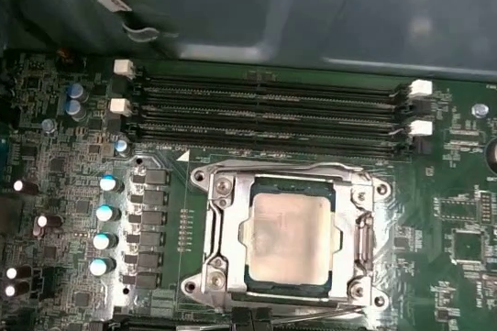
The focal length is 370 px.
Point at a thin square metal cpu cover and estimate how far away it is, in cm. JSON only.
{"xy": [287, 229], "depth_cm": 17.7}
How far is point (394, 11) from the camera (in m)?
0.146
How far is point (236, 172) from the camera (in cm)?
18.6
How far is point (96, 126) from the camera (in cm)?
19.1
